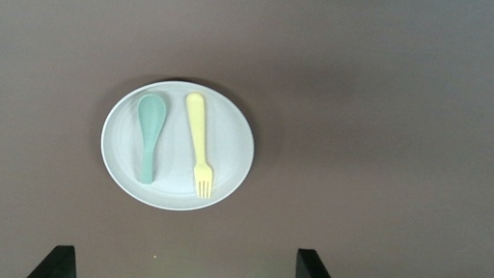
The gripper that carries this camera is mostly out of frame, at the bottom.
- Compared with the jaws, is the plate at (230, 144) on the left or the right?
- From what I can see, right.
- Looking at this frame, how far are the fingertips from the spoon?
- Estimated at 327mm.
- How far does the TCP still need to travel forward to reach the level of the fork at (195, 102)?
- It's 314mm.
